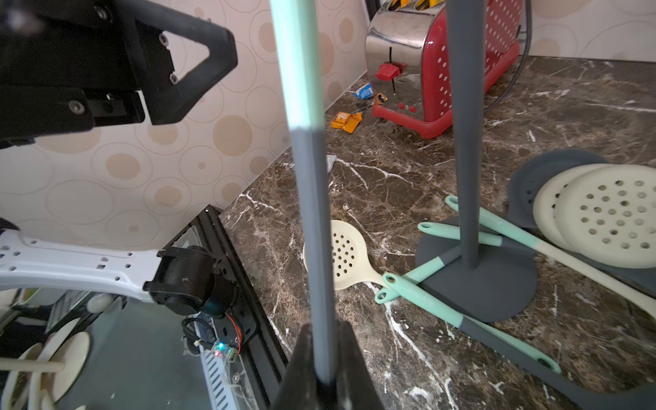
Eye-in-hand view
Input: between the spot at (254,77) and the spot at (377,62) which is further from camera
Reply in plain English.
Output: Probably the spot at (254,77).
Input: What is the direct line distance between the spot at (522,303) and the spot at (244,270) (mm)? Reply in plain English.
Output: 463 mm
Input: Looking from the camera, how much further away is the spot at (244,270) than the spot at (522,303) (mm)? Reply in plain English.
Output: By about 221 mm.
Input: For this image, determine the depth of the spot at (160,331). In mm, please. Reply in plain English.
Output: Somewhere near 482 mm.
Input: Is the spot at (401,350) in front of the spot at (80,312), as seen from the camera?
Output: yes
Input: In three-dimensional space, how far apart are the spot at (80,312) and the spot at (377,62) (mm)? Reply in plain English.
Output: Straight line: 967 mm.
